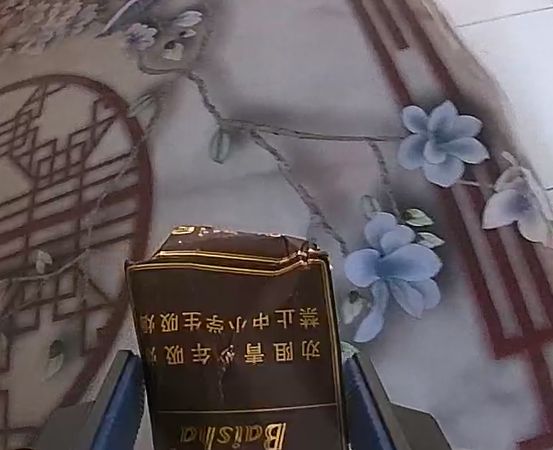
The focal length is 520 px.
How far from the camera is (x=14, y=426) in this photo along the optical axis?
0.973 feet

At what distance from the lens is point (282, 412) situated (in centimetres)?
11.2

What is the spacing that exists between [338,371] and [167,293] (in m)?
0.043

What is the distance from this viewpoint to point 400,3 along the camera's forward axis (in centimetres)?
38.8

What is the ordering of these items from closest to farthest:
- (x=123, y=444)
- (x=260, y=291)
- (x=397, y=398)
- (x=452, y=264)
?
1. (x=123, y=444)
2. (x=260, y=291)
3. (x=397, y=398)
4. (x=452, y=264)

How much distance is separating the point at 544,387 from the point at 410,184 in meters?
0.141

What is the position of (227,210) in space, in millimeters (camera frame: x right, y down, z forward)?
(-32, -10, 333)

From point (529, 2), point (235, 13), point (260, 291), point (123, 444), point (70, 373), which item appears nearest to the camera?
point (123, 444)

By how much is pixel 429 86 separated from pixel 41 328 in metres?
0.315

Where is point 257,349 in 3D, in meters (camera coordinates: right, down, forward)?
(-0.004, 0.028, 0.114)

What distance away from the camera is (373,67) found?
36.0 centimetres

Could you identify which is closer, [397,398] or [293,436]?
[293,436]

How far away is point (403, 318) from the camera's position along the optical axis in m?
0.266

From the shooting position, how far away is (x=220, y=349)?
0.374ft

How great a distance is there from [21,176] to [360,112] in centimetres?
29.3

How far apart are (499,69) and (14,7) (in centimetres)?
117.4

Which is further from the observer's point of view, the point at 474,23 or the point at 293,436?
the point at 474,23

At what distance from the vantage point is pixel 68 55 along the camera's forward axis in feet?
1.631

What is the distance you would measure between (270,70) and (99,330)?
0.747 ft

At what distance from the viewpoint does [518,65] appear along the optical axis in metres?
1.266

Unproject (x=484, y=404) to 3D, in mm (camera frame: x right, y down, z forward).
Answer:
(104, 87, 231)

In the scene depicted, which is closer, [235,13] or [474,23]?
[235,13]

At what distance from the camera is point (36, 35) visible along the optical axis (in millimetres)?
547
